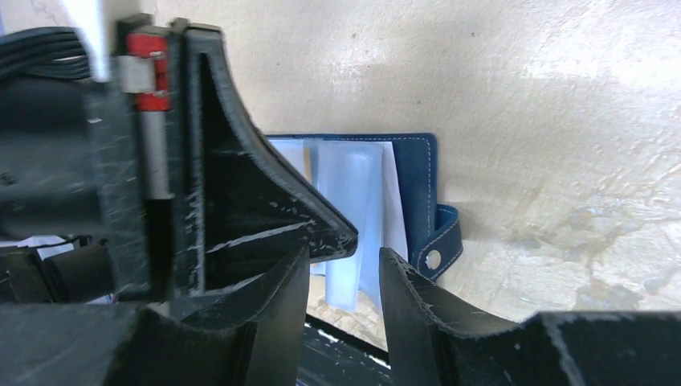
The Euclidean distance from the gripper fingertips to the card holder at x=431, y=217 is 71mm.
